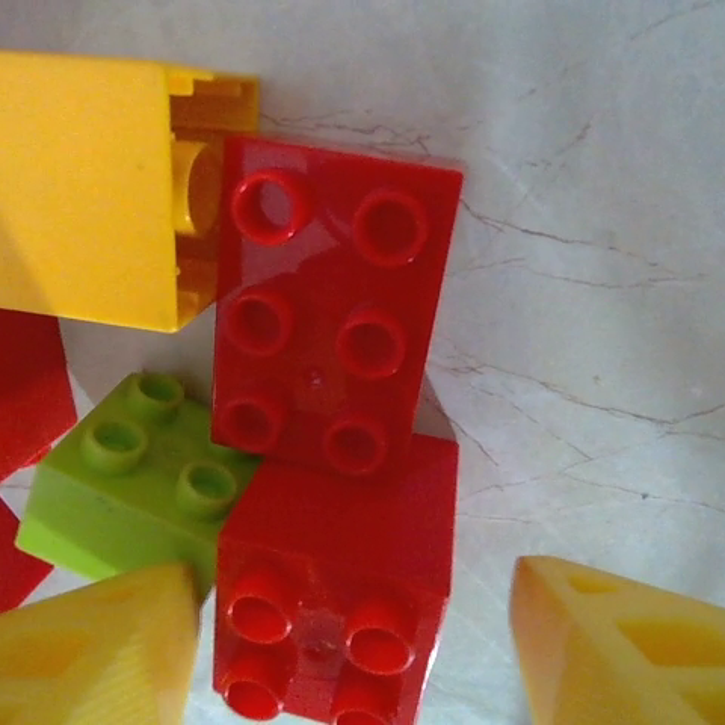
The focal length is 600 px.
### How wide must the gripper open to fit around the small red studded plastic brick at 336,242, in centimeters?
3.0 centimeters

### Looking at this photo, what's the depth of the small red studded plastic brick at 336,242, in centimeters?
7.9 centimeters

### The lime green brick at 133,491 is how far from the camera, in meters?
0.092 meters

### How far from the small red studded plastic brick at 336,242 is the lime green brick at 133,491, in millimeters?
49 millimeters

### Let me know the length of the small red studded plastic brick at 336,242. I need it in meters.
0.047 meters

